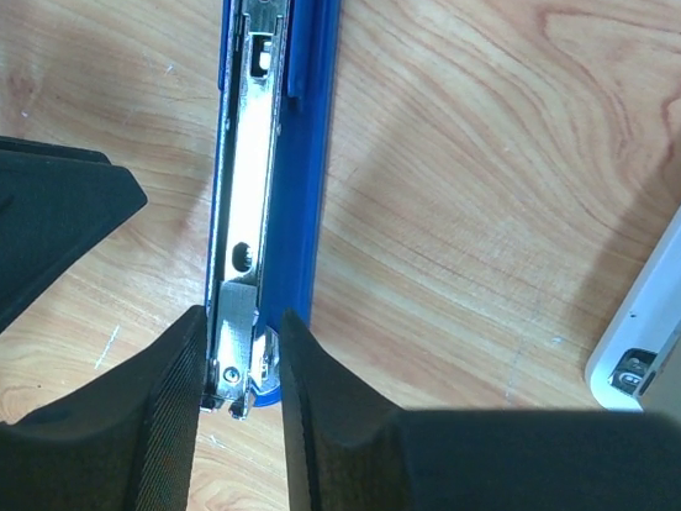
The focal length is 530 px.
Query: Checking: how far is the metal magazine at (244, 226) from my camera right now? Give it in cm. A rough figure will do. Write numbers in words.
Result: fourteen centimetres
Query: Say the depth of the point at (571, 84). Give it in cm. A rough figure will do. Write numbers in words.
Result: sixteen centimetres
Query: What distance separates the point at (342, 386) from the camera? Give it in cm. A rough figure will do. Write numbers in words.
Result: nine centimetres
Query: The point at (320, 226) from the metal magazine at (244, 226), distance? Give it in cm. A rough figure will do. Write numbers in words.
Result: four centimetres
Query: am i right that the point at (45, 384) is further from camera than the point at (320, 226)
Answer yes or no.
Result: yes
